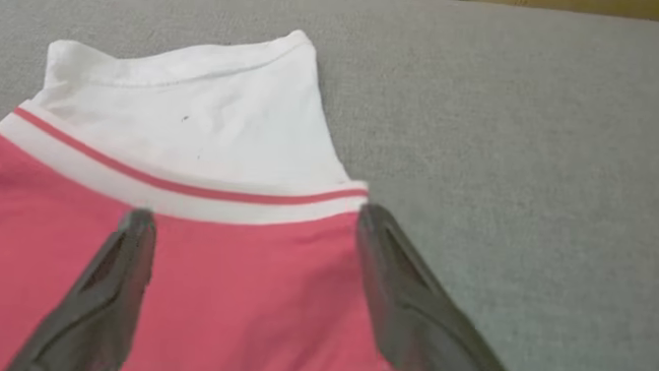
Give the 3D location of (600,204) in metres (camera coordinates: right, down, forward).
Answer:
(0.109, 0.008, 0.222)

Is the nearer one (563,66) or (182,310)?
(182,310)

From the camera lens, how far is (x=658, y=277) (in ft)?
0.668

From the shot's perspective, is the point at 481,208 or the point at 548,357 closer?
the point at 548,357

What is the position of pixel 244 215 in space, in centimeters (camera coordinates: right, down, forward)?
(-3.2, 1.2, 18.8)

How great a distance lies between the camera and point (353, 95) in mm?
248

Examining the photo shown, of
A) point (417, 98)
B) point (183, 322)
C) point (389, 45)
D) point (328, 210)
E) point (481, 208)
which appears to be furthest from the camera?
point (389, 45)

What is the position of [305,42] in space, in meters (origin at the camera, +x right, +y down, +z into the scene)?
(-0.013, -0.074, 0.261)

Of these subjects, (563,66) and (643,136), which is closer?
(643,136)

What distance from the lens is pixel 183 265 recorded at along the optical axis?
0.173 m

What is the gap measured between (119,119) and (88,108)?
0.015 metres

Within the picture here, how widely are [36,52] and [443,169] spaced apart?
21.7 cm

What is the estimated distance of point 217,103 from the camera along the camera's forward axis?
0.759 feet

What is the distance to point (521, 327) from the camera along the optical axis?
18.3cm

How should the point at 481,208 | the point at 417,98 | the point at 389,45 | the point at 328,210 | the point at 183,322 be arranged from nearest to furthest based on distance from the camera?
the point at 183,322 < the point at 328,210 < the point at 481,208 < the point at 417,98 < the point at 389,45

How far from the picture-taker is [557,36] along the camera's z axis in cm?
31.0

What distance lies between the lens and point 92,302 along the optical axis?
7.7cm

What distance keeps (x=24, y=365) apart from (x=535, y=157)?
218 mm

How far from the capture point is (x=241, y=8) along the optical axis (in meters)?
0.299

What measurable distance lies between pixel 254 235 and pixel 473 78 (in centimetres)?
15.1

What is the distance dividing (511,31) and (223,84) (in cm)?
17.4

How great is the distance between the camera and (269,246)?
17.8cm

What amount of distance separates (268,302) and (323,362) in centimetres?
2.5
